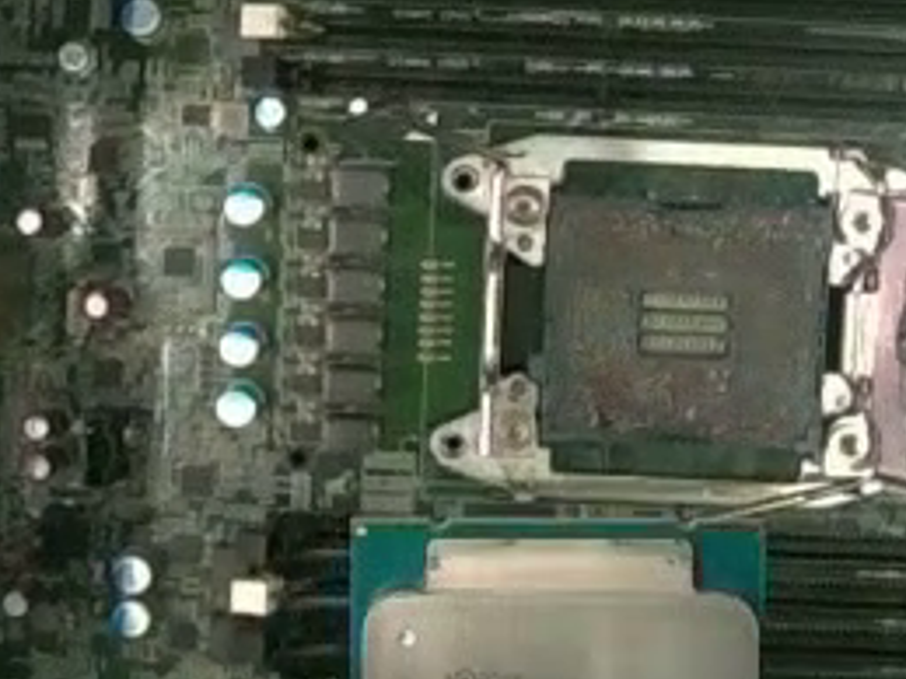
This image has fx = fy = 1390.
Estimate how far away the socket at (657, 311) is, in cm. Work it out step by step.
Physical size ≈ 7.6 cm
Opposite edges: (650, 498), (665, 141)
Apparent size = √((665 − 650)² + (498 − 141)²) = 357 px
Distance = focal length × physical size ÷ apparent size = 1390 × 7.6 ÷ 357 = 29.6 cm
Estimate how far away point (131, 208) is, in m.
0.293
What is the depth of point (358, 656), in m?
0.145
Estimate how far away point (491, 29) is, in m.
0.290
